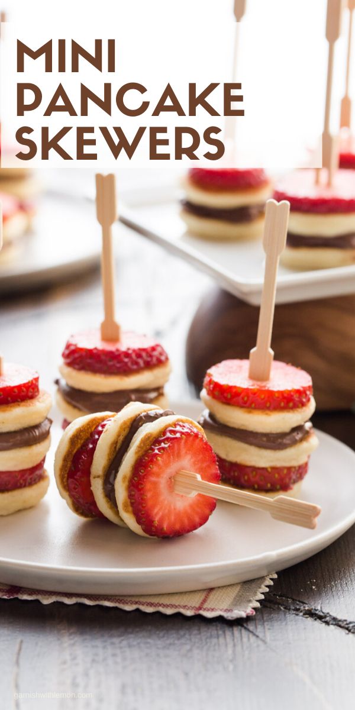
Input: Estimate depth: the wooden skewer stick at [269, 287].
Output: Its depth is about 47.3cm.
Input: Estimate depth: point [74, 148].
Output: Its depth is about 52.4cm.
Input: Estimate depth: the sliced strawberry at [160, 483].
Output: Its depth is about 44.1cm.
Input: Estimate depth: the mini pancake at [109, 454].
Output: Its depth is about 44.6cm.
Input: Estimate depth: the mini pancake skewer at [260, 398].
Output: Its depth is about 47.0cm.
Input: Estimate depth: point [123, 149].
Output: Its depth is about 52.7cm.
